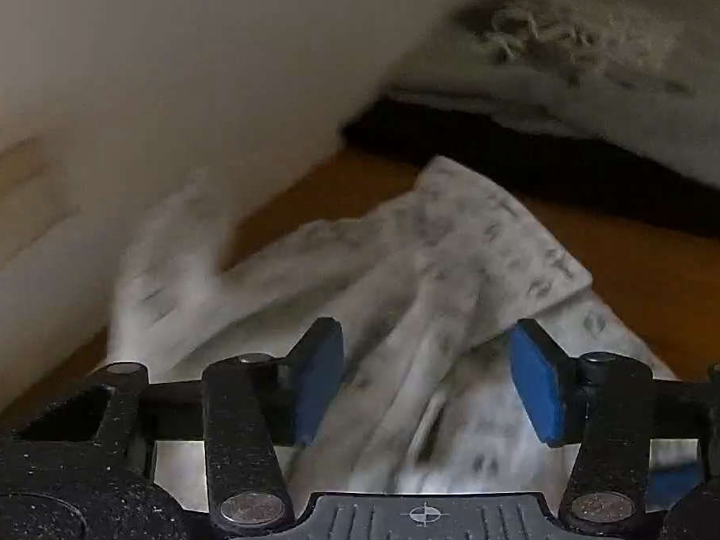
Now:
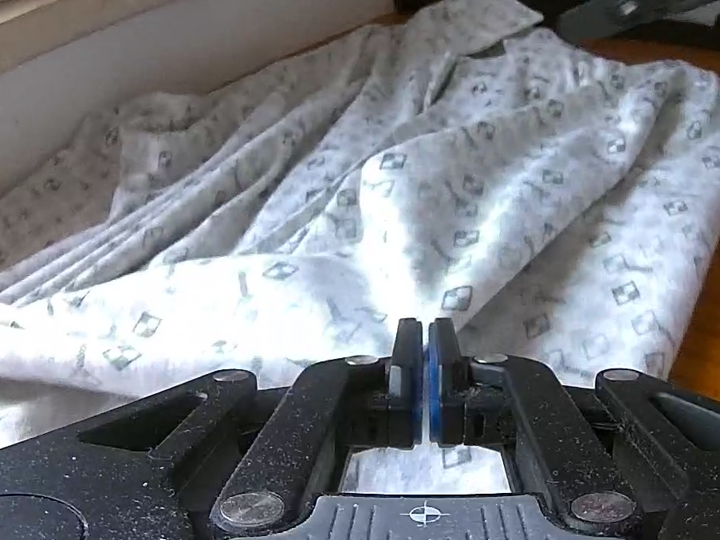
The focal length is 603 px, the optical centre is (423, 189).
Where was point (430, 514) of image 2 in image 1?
on the gripper
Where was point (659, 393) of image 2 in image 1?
on the gripper
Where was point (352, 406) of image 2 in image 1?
on the gripper
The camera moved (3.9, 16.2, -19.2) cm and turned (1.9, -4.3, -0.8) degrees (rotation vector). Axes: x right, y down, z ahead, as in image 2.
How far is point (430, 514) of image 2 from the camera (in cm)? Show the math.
Match in image 1: it moves with the camera, so can't triangulate
Estimated depth: about 5.9 cm
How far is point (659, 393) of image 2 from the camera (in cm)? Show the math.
Match in image 1: it moves with the camera, so can't triangulate
Estimated depth: about 8.7 cm
